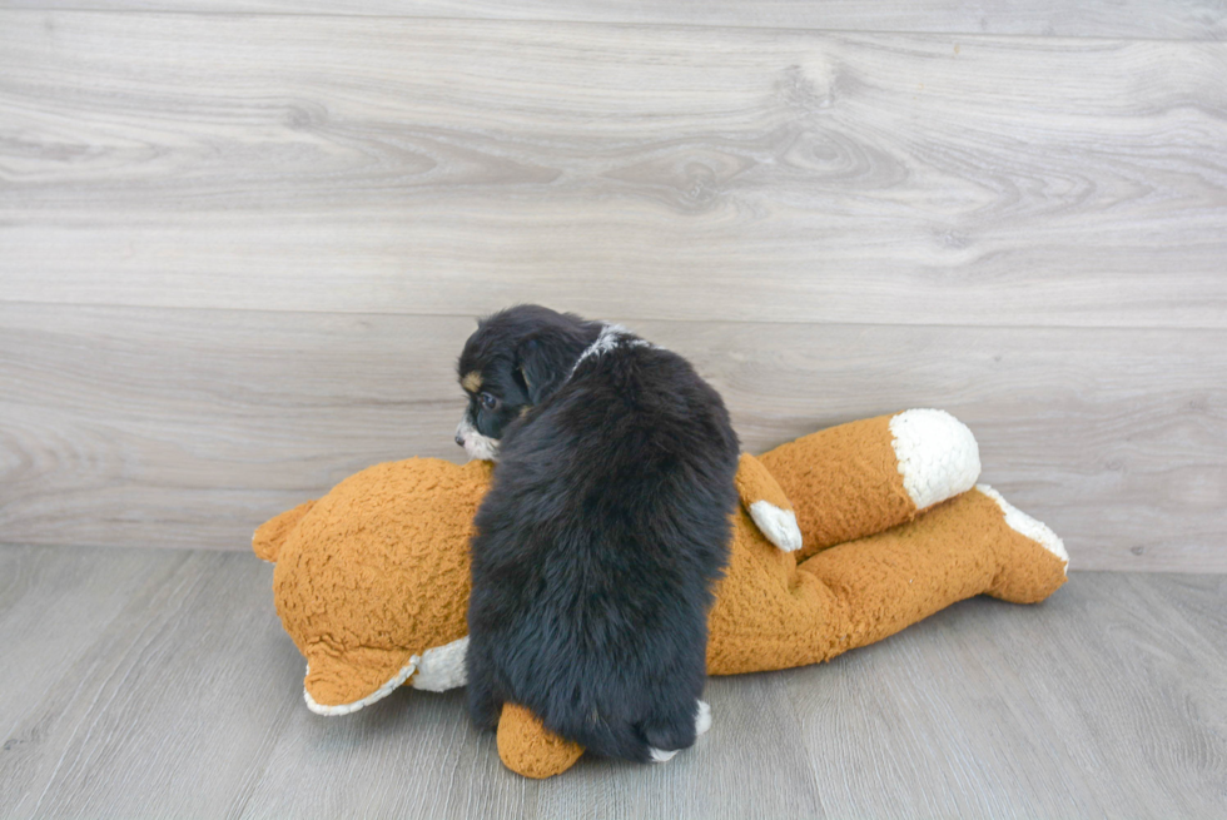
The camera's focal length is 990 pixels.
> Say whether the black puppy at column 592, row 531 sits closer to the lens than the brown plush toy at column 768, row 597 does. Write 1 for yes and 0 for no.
1
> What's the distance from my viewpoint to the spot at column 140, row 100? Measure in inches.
32.2in or so.
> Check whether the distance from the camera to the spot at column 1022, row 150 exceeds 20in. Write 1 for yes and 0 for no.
1
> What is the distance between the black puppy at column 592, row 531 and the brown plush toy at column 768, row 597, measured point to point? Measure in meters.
0.180m or so.
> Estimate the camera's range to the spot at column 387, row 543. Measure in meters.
It's 0.694m away.
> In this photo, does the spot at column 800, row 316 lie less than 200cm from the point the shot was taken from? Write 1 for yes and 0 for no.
1
